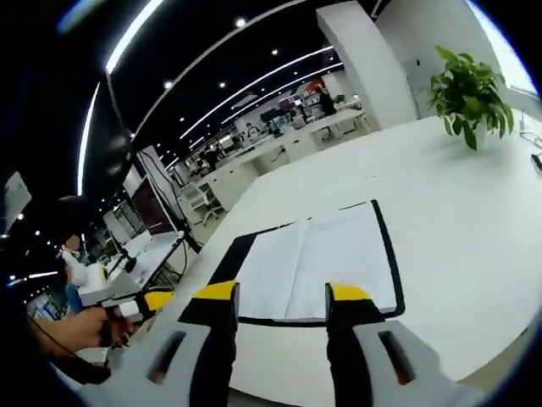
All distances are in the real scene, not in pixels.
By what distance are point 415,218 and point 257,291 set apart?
1.269 ft

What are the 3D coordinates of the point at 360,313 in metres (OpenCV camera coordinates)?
(0.040, 0.052, 0.070)

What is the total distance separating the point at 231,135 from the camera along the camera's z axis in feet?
18.41

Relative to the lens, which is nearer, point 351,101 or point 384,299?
point 384,299

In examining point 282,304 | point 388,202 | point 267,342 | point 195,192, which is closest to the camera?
point 267,342

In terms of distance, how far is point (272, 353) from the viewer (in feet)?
0.74

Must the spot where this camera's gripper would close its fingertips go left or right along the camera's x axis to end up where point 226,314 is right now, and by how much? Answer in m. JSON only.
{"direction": "left", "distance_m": 0.028}

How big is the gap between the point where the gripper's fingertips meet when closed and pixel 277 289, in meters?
0.24

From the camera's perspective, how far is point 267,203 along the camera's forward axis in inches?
30.81

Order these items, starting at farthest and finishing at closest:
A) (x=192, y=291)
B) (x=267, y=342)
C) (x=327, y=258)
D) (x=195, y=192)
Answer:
(x=195, y=192) > (x=192, y=291) > (x=327, y=258) > (x=267, y=342)

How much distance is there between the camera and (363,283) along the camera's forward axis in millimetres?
252

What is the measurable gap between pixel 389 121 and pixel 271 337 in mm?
2939

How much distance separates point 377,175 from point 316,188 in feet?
0.78

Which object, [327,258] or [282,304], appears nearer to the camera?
[282,304]

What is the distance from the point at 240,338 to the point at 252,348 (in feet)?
0.13

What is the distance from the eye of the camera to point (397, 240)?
29.5cm

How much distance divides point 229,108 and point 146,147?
3.06 metres

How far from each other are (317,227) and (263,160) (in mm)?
3250

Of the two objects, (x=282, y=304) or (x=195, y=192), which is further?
(x=195, y=192)

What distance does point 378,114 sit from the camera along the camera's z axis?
2.08 m

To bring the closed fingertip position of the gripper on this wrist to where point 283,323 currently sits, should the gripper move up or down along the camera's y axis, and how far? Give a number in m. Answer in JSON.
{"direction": "down", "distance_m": 0.144}

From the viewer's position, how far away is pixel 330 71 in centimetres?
483.7

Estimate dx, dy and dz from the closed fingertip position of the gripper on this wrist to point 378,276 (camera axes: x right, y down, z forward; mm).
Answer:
(162, 51, 121)

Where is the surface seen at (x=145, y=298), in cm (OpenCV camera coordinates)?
(-21.1, 14.3, 19.7)

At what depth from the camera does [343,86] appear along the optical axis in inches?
196.31

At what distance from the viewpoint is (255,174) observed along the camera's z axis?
10.106ft

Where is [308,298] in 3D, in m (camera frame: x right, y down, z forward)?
(0.054, 0.160, 0.284)
